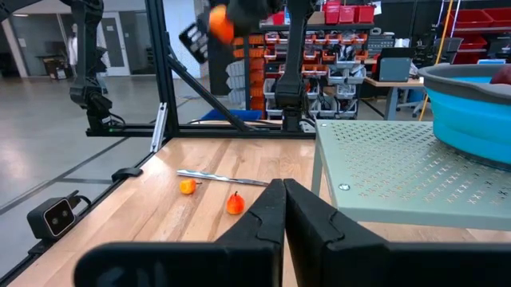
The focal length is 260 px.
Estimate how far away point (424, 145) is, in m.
0.296
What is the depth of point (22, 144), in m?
2.965
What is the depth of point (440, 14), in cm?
387.9
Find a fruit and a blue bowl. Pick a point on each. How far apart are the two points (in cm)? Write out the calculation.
Fruit: at (236, 202), depth: about 42.9 cm
Blue bowl: at (471, 103), depth: about 22.3 cm
Offset in the image plane: about 25.5 cm
Depth offset = 42.9 - 22.3 = 20.6 cm
Distance = sqrt(offset in the image plane^2 + depth offset^2) = sqrt(25.5^2 + 20.6^2) = 32.8 cm
